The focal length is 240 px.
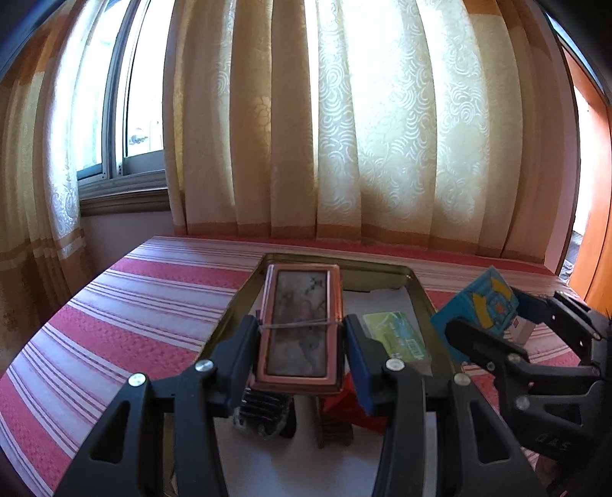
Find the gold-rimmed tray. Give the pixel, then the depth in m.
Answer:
(383,268), 0.289 m

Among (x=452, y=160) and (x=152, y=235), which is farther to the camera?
(x=152, y=235)

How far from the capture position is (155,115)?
523mm

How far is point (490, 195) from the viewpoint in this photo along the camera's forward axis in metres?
0.401

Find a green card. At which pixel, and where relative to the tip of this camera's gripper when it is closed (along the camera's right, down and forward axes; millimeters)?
[398,337], offset (92, 35, 65)

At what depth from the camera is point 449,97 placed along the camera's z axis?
31.6 cm

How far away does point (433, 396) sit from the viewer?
62 mm

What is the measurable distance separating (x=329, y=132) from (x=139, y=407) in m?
0.422

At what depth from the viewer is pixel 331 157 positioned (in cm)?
38.3

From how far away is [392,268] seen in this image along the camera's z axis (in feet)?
0.942

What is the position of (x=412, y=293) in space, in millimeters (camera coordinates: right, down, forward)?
(141, 41, 266)

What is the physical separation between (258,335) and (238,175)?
14.86 inches

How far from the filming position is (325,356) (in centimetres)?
9.8

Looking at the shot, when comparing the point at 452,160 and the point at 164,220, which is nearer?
the point at 452,160

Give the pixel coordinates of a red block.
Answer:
[356, 409]

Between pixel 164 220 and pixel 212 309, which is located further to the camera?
pixel 164 220

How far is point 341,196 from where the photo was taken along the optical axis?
0.422 metres

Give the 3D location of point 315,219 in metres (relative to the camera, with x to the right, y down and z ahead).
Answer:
(0.033, -0.083, 0.461)

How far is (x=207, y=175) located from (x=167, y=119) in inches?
6.43

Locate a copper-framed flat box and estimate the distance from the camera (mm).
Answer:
(300, 325), 109 mm

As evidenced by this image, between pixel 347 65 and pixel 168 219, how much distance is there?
1.746 ft
